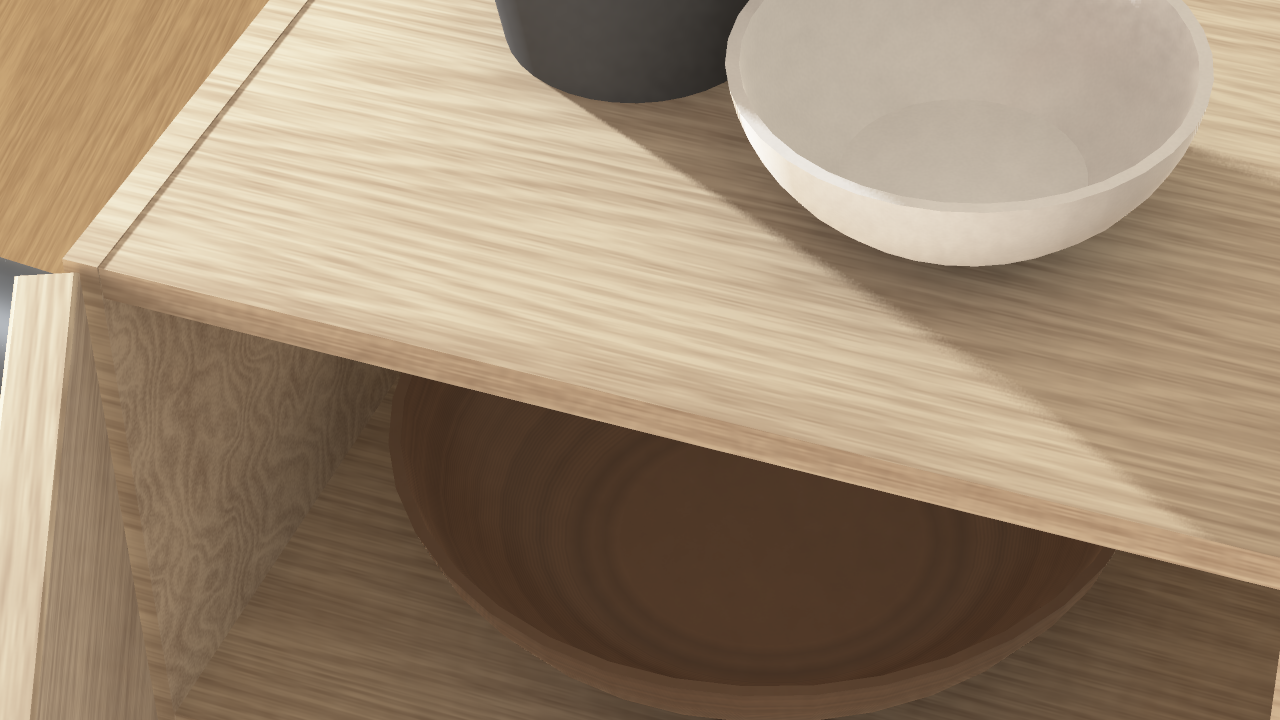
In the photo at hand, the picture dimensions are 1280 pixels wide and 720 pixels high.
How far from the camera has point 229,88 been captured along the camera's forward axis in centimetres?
79.2

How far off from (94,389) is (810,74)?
174 mm

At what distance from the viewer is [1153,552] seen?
681 mm

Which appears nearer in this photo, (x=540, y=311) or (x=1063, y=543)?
(x=540, y=311)

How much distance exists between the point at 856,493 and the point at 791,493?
0.055 ft

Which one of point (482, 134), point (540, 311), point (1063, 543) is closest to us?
point (540, 311)

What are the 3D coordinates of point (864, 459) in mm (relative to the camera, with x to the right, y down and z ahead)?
(46, 20, 695)

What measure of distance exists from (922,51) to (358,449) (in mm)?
213

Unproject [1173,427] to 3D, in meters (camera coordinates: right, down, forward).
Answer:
(0.109, 0.014, 0.698)

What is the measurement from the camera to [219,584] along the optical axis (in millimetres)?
848

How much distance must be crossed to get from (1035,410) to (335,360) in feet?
0.797

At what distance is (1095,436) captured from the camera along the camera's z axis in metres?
0.697

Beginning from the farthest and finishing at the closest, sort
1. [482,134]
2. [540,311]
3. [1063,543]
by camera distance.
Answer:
[1063,543]
[482,134]
[540,311]

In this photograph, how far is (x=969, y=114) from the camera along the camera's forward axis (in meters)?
0.771

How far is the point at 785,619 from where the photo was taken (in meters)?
0.853

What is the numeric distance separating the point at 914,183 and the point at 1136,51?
5.8cm

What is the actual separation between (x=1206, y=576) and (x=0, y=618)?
334mm

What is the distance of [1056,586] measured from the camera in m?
0.831

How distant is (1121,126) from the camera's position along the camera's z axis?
75.6 centimetres

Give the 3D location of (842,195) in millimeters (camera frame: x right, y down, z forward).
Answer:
(42, -34, 705)

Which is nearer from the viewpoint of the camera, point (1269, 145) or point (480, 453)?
point (1269, 145)

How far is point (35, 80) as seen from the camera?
3.517 metres
